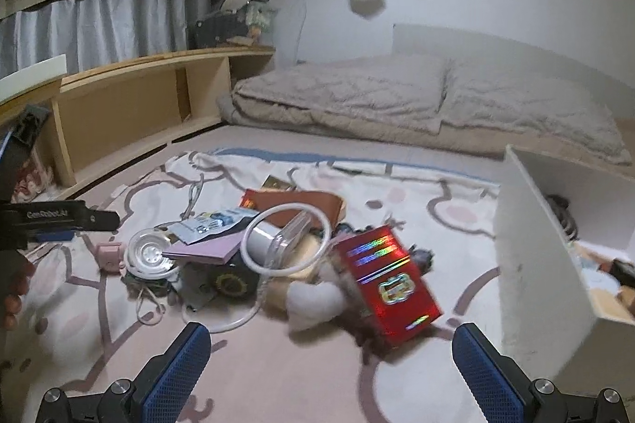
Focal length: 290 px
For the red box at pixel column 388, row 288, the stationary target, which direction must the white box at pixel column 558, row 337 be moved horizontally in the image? Left
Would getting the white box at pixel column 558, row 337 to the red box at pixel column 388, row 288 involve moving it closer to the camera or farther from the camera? Farther
